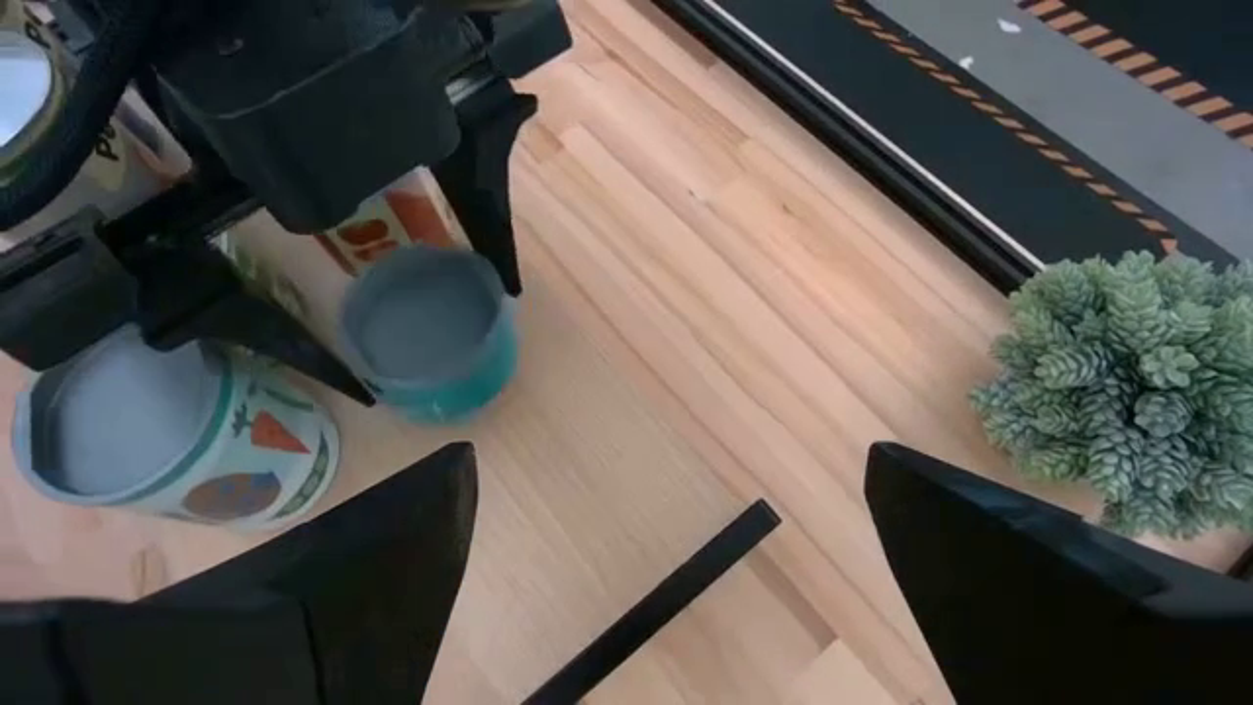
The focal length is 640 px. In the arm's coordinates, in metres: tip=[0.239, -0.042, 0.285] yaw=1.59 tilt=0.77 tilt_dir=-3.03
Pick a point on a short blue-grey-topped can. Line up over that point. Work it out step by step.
Short blue-grey-topped can: pixel (427, 333)
Spot straight below the gripper: (683, 560)
Offset right in the image ≈ -0.100 m
Offset up in the image ≈ 0.085 m
Image right, in the arm's axes = (cos(yaw), sin(yaw)) = (cos(1.59), sin(1.59)) = (-0.019, 1.000)
Image up, in the arm's axes = (-sin(yaw), cos(yaw)) = (-1.000, -0.019)
Move = offset right × image right + offset up × image up = -0.100 × (-0.019, 1.000) + 0.085 × (-1.000, -0.019) = (-0.083, -0.102) m
Target = tip + move = (0.239, -0.042) + (-0.083, -0.102) = (0.156, -0.144) m
Distance to move = √((-0.083)² + (-0.102)²) = 0.132 m
Lined up before the move (within 0.02 m)? 0.132 ≥ 0.02, so no
